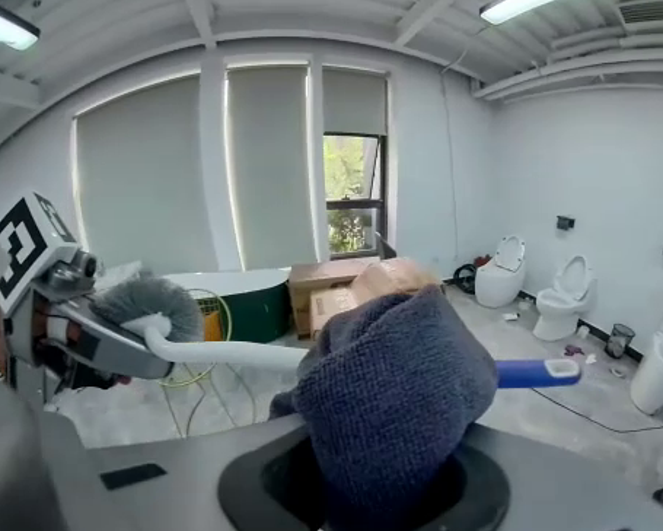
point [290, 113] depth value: 6.6ft
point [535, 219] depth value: 6.1ft
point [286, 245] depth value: 7.8ft
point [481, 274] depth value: 6.8ft
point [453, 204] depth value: 7.8ft
